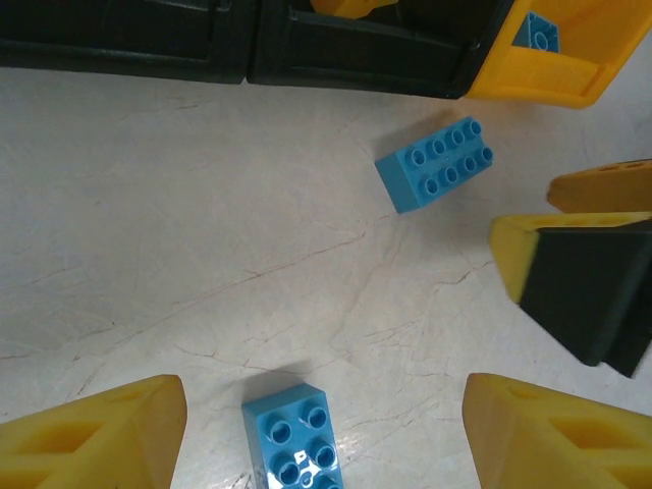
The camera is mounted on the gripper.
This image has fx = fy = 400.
Input: Is the gripper's left side, from the camera's view, the side facing the blue brick at 424,170?
1) yes
2) no
Output: 2
Input: Would sliding the blue brick at 424,170 leftward in the image start closing the horizontal gap to the long blue lego at 537,33?
1) no
2) yes
Output: 1
Input: Scanning the camera image from right to left, does the long blue lego at 537,33 show up later than the gripper?
1) no
2) yes
Output: 1
